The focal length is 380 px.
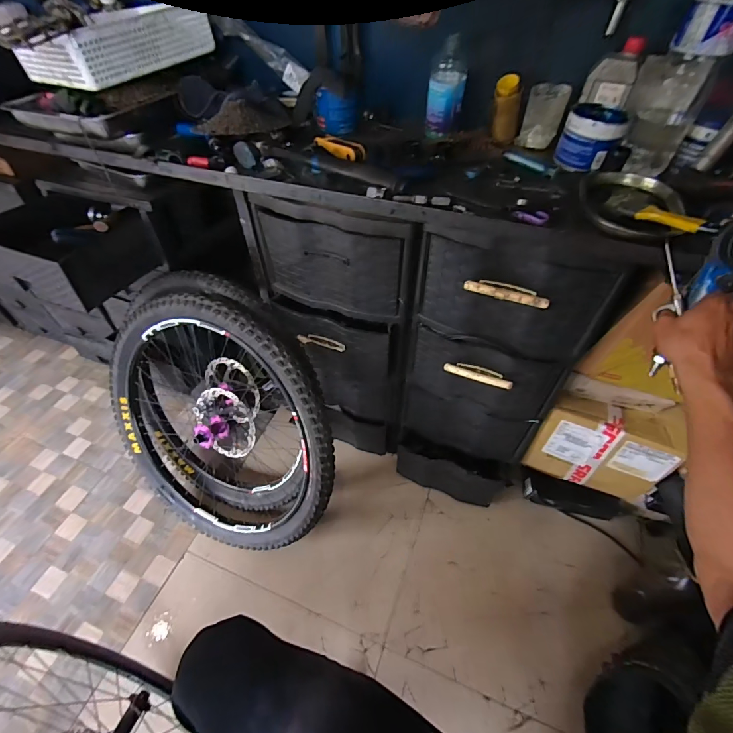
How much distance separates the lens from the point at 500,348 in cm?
76.3

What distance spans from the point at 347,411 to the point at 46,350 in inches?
52.53

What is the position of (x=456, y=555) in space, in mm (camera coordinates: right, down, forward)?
(247, 517, 1035)

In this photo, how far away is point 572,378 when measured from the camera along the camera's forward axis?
834 millimetres

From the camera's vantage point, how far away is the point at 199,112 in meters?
0.776

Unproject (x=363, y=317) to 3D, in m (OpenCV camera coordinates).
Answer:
(-0.007, -0.108, 0.832)

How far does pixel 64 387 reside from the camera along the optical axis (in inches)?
56.45

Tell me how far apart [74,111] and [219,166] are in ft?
0.939

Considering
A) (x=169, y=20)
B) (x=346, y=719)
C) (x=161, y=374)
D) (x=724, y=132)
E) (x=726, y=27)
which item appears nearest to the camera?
(x=346, y=719)

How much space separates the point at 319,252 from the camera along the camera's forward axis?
0.744m

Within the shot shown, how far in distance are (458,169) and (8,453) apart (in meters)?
1.597

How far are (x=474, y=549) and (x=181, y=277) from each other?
1.032 m

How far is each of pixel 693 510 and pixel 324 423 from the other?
1.952 ft

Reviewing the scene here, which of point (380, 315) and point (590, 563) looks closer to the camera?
point (380, 315)

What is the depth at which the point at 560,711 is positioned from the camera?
0.841 meters

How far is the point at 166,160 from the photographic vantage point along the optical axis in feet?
2.342

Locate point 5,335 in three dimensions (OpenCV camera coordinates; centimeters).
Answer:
(-155.8, -13.3, 163.6)

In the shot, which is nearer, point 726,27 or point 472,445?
point 726,27

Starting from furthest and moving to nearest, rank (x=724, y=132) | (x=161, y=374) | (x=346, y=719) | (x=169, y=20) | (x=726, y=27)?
(x=161, y=374)
(x=169, y=20)
(x=724, y=132)
(x=726, y=27)
(x=346, y=719)

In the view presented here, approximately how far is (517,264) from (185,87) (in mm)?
727

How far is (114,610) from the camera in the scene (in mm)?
973

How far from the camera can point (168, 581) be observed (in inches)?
39.98
